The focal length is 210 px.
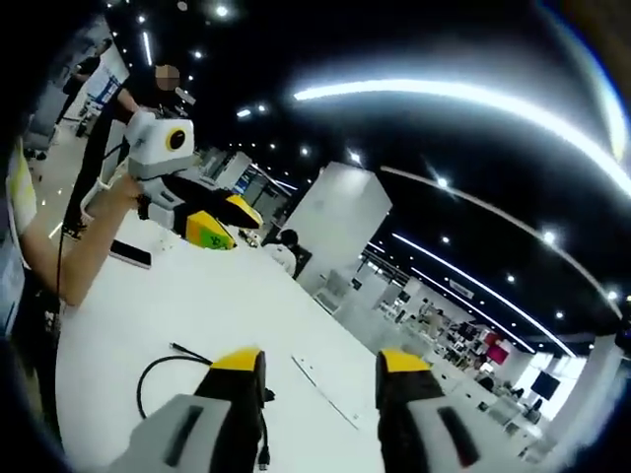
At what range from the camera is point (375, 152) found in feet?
9.925

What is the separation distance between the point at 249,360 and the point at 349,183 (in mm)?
3512

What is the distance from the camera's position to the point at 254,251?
1.464 m

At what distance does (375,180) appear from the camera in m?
3.261

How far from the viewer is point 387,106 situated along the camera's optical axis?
205.6 centimetres

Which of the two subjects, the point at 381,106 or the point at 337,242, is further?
the point at 337,242

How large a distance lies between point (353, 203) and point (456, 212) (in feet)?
6.445

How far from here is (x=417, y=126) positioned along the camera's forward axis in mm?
2061

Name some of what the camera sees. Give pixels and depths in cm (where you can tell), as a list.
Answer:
- black phone (128, 254)
- thin white strip (321, 389): 45.8 cm
- white table (207, 301): 51.2 cm
- black charging cable (144, 372)

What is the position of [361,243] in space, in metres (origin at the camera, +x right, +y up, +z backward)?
(0.758, 0.113, -3.616)

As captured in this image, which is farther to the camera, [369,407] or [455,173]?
[455,173]

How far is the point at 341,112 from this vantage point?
260.6 centimetres

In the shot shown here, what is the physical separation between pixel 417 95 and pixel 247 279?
245.6 centimetres

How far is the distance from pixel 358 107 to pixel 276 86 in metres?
1.481

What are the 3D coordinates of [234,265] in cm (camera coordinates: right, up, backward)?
(-39.4, -7.2, -91.5)

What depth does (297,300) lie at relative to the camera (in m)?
1.089

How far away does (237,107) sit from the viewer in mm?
3735

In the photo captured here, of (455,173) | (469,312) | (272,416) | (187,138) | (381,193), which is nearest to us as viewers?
(187,138)
